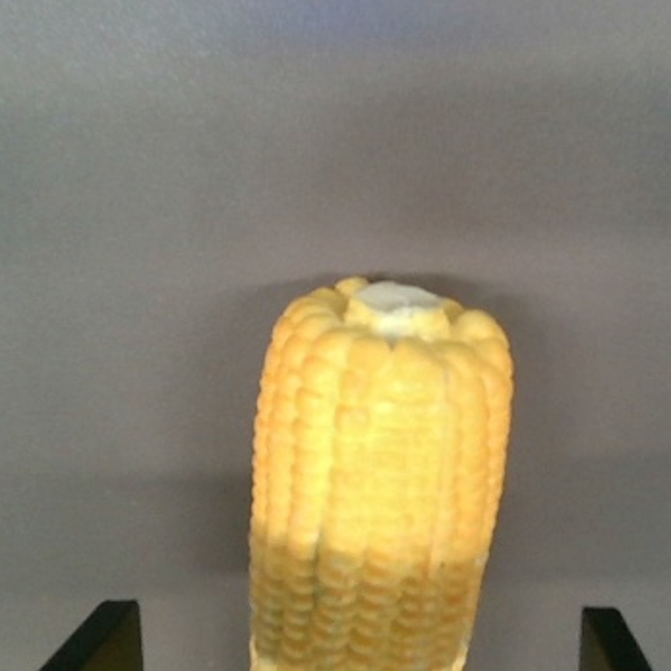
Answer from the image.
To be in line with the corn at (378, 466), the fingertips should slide 4 millimetres to the right.
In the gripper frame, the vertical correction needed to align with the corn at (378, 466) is 43 millimetres up.
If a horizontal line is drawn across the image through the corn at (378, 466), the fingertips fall below it.
